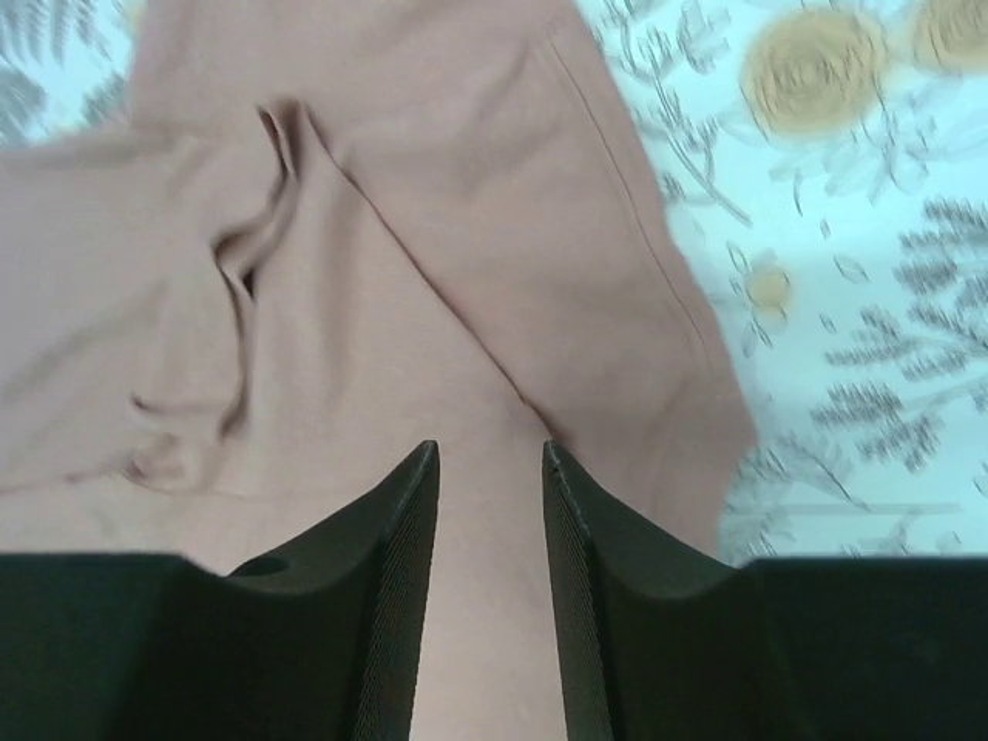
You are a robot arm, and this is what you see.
Say how far the tool tip is from the floral cloth located at (64, 47). Report lengths in millimeters. 327
